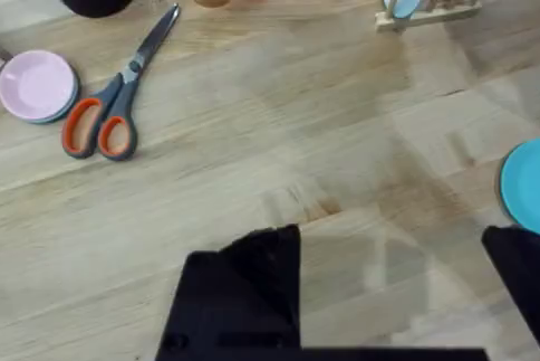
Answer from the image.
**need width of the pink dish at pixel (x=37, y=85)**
85 mm

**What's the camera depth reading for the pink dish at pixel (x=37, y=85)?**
446 mm

